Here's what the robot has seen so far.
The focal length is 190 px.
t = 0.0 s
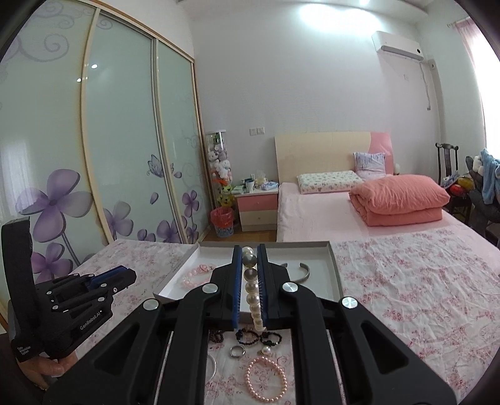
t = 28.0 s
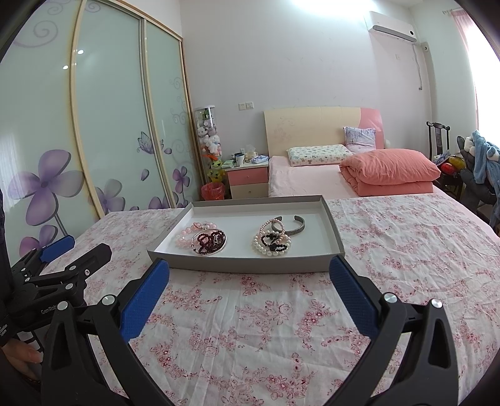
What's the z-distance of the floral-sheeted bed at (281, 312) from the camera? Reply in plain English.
Close to 0.7 feet.
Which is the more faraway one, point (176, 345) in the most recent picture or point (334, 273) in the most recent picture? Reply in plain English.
Point (176, 345) in the most recent picture is deeper.
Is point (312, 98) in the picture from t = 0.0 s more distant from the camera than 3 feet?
yes
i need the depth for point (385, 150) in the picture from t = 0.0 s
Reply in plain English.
6.0 feet.
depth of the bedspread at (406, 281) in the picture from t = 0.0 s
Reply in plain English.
The camera is 0.8 feet from the bedspread at (406, 281) in the picture from t = 0.0 s.
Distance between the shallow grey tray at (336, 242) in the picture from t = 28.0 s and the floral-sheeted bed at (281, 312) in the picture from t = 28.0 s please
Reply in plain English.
They're about 0.5 feet apart.
